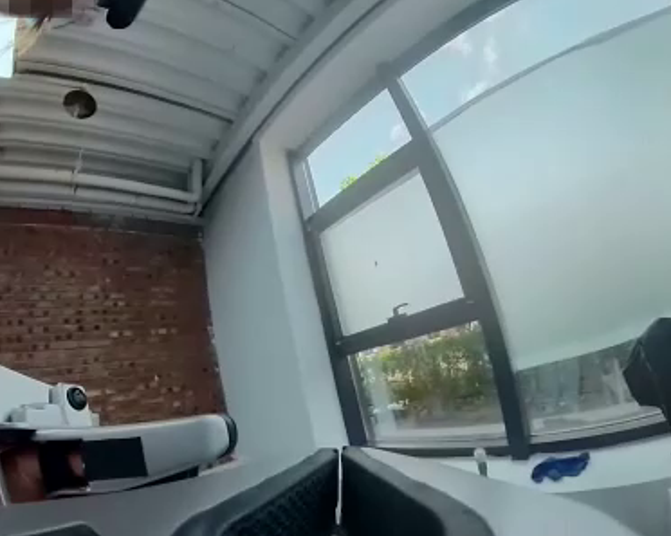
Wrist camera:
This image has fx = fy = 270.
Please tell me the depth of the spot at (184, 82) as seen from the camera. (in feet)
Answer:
5.2 ft.
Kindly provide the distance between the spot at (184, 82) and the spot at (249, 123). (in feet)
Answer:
1.8 ft.
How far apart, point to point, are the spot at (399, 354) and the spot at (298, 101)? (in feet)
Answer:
5.5 ft.
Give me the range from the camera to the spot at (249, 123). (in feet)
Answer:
6.1 ft.
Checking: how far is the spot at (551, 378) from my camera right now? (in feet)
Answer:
2.8 ft.
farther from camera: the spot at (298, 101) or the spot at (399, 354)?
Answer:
The spot at (298, 101).
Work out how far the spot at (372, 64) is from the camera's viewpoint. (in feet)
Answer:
5.0 ft.
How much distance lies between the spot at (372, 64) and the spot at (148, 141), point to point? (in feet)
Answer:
5.6 ft.
